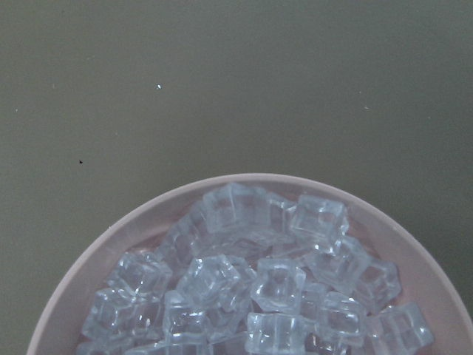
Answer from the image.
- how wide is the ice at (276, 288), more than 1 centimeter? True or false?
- True
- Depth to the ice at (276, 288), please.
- Somewhere near 18.0 centimeters.
